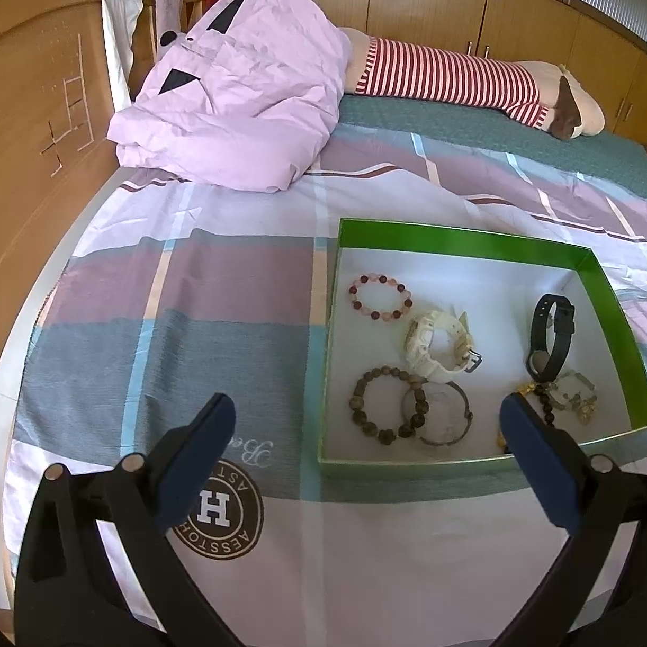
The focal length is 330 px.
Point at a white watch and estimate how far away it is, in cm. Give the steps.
Pixel: (420, 332)
Edge pixels: (427, 313), (451, 380)
Size in the image = √((451 − 427)² + (380 − 313)²) = 71 px
Real size ≈ 5.8 cm
Depth = focal length × real size ÷ size in the image = 330 × 5.8 ÷ 71 = 27.0 cm
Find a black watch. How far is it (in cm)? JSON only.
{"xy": [544, 364], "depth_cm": 27.8}
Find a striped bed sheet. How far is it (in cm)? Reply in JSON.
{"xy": [188, 292], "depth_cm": 29.9}
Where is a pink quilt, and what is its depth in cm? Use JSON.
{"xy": [232, 132], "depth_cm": 36.0}
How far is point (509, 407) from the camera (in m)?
0.103
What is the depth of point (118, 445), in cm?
19.9
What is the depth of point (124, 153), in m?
0.369
